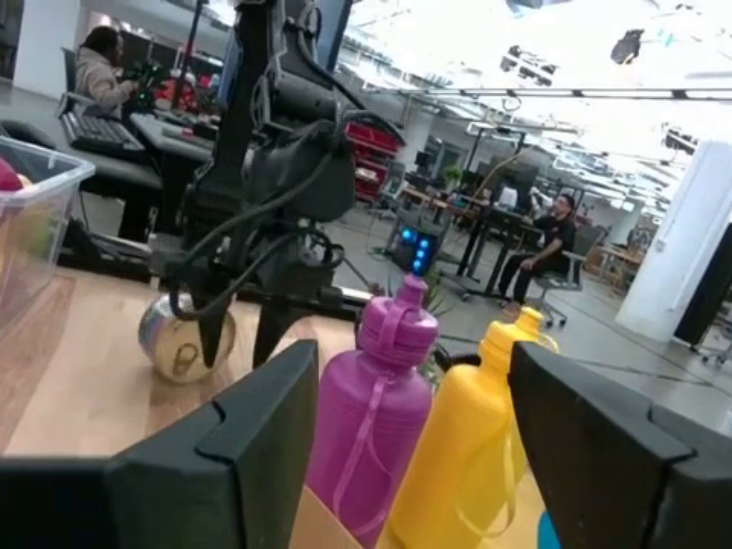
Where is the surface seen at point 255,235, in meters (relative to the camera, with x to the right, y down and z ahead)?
(-0.095, -0.033, 0.430)

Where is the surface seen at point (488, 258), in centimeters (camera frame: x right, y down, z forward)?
(137.4, -17.8, 555.1)

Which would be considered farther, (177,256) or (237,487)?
(177,256)

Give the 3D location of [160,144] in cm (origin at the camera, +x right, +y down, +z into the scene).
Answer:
(-44.4, -28.2, 107.5)

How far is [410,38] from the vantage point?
5450mm

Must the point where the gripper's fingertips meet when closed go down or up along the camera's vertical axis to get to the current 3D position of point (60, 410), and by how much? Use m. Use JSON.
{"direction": "down", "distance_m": 0.090}

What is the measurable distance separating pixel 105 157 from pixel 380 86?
191.32 inches

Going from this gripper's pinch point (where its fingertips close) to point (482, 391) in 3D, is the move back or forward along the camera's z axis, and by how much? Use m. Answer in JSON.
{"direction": "forward", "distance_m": 0.234}

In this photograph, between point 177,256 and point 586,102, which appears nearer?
point 177,256

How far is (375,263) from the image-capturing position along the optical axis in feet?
17.174

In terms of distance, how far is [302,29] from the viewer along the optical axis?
1.680ft

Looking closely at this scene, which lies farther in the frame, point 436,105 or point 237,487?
point 436,105

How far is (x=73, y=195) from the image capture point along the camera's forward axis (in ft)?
1.825

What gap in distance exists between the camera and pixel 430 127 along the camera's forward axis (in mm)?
5789

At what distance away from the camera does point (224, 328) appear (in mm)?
485

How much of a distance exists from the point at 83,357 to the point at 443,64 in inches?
228.45

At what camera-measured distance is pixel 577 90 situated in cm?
540.5

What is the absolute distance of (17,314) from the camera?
50.5 cm

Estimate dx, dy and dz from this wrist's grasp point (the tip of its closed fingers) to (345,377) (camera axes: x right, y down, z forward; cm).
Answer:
(-2.3, 4.4, 19.4)

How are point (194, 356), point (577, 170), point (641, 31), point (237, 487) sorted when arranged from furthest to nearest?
point (577, 170), point (641, 31), point (194, 356), point (237, 487)

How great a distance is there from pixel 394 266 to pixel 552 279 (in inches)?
65.66

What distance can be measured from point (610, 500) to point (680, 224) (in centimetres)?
619.4

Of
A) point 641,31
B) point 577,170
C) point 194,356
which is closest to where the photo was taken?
point 194,356

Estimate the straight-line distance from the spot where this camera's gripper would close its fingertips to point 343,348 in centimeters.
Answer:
60.4

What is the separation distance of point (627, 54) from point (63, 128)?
5.478 metres

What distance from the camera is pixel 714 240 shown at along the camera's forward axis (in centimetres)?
516.5

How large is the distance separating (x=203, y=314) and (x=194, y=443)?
383mm
